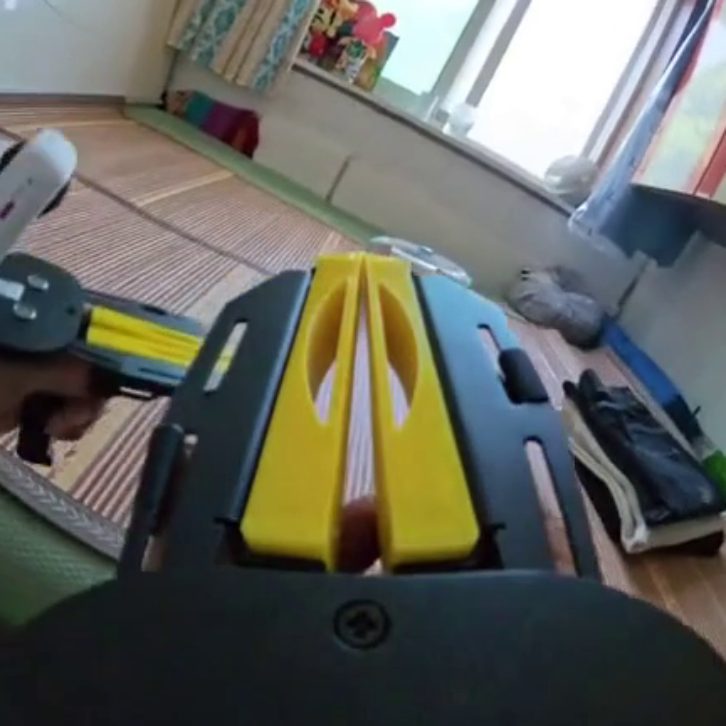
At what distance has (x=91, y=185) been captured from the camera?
89.1 cm

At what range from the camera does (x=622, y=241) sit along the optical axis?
1.792 metres

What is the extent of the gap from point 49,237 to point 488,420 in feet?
2.676

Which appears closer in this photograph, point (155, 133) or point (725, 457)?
point (725, 457)

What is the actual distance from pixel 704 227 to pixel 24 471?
2027 millimetres

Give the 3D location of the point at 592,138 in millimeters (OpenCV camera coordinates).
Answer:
(1148, -1055, 1970)

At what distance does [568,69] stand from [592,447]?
191.3 centimetres

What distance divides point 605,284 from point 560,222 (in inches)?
15.62

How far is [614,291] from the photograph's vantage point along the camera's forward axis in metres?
2.095

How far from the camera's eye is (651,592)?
0.637 m

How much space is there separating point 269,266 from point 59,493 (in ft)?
2.414

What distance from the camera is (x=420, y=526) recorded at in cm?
6.8

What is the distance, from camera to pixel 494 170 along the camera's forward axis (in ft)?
6.164

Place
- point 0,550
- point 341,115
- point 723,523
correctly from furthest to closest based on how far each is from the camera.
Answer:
1. point 341,115
2. point 723,523
3. point 0,550

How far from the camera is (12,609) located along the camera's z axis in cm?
31.9

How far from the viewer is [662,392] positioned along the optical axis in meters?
1.502

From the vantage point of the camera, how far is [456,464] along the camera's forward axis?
7.5 centimetres

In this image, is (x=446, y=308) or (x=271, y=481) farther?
(x=446, y=308)

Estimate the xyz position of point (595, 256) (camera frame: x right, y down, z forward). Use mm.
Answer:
(1109, -468, 2032)

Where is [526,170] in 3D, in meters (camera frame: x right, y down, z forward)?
(0.782, -0.877, 1.998)

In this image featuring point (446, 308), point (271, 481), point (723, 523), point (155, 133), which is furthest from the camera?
point (155, 133)

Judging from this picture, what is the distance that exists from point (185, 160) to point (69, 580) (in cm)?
138.3

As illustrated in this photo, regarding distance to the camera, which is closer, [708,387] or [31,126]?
[31,126]
